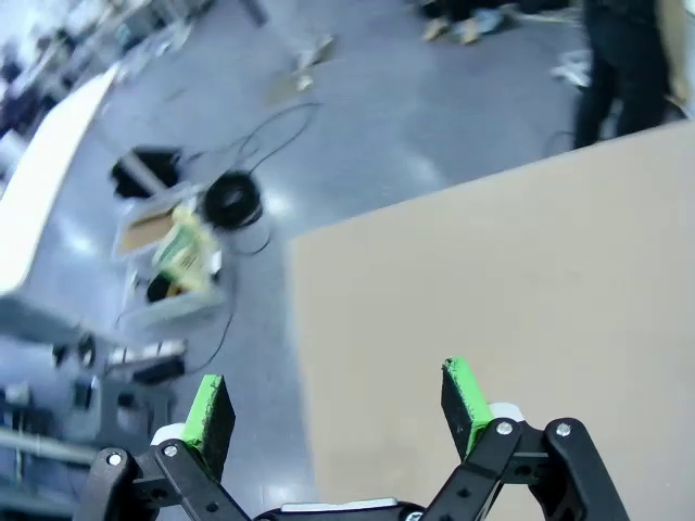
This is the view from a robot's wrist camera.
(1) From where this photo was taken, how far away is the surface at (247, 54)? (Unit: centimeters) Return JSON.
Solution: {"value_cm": 283.4}
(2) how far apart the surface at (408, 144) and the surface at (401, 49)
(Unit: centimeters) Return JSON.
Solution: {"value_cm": 87.3}
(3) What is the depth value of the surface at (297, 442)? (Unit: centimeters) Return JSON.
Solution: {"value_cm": 136.8}
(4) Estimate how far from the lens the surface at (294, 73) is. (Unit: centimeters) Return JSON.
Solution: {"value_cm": 245.3}
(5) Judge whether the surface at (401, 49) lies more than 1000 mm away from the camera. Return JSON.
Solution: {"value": true}
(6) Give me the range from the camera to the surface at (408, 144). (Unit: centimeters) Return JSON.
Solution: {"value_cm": 182.5}
